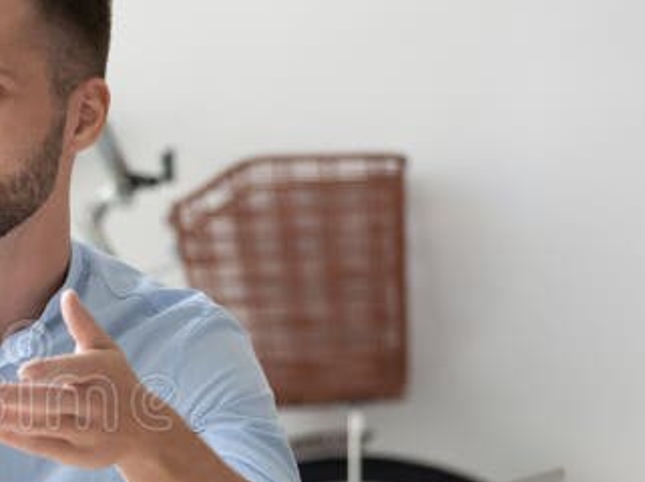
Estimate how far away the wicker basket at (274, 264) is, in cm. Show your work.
Opposite edges: (293, 154), (293, 408)
Actual size ≈ 26.6 cm
Apparent size = 408 - 154 = 254 px
Focal length ≈ 3910 px
Distance = focal length * actual size / apparent size = 3910 * 26.6 / 254 = 409.5 cm
